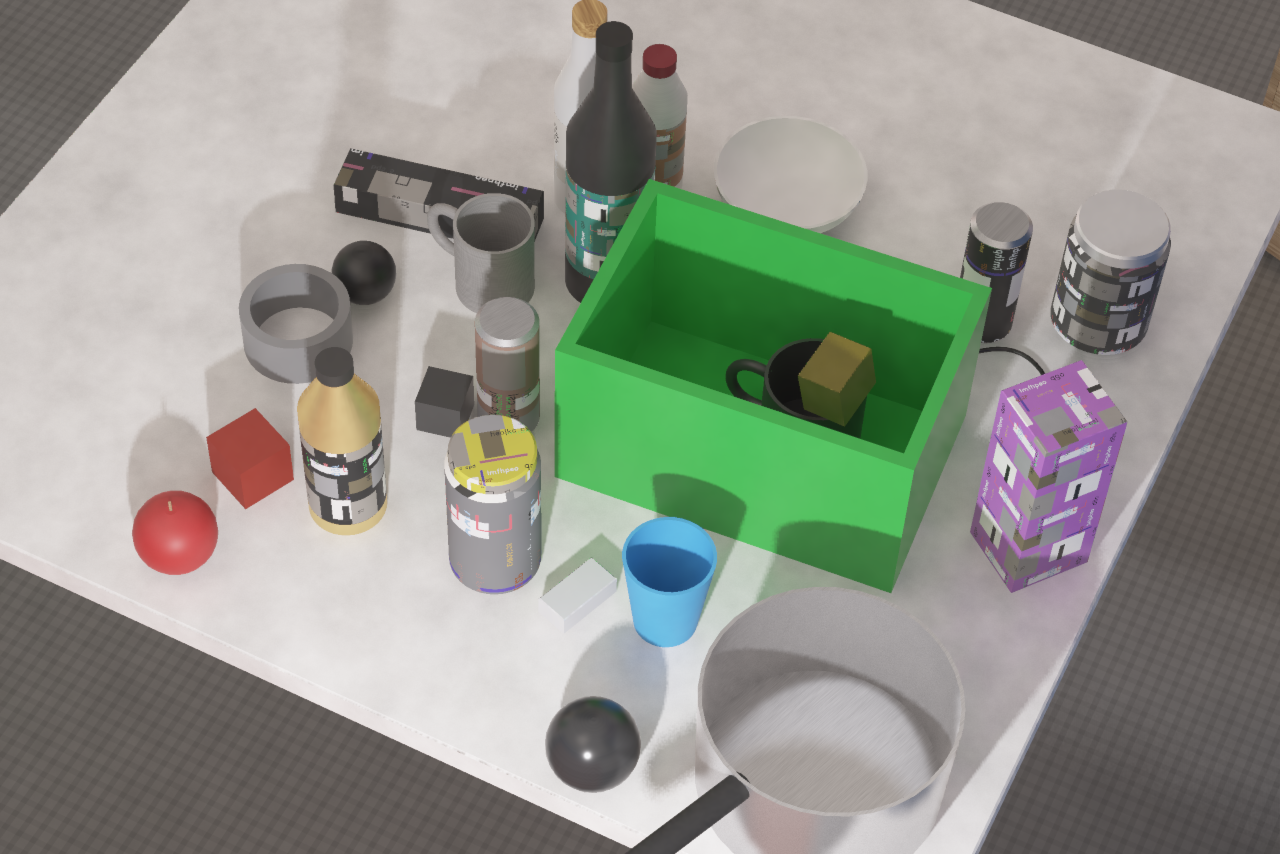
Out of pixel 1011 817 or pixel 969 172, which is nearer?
pixel 969 172

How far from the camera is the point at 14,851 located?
9.749ft

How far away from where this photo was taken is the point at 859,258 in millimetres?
2187

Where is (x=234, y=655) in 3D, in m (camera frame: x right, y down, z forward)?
(-0.326, 0.184, 2.150)

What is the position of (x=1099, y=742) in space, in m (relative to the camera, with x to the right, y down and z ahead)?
(0.532, 0.365, 3.096)

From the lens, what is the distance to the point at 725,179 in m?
2.44

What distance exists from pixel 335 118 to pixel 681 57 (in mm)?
336

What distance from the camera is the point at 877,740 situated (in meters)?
2.10

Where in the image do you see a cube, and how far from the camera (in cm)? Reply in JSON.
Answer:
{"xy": [444, 401], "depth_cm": 224.9}

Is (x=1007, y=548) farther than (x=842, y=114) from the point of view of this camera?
No

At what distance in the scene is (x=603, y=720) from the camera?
2.03m

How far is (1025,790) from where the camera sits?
305.5cm

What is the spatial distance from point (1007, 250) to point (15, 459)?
2.797 ft

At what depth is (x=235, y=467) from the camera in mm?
2189

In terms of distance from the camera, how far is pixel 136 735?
3066 millimetres

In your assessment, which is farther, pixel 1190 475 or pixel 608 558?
pixel 1190 475

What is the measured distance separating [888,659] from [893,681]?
2.5 centimetres

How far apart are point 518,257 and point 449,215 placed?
7.8cm

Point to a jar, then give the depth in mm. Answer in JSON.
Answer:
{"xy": [493, 504], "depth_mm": 2073}
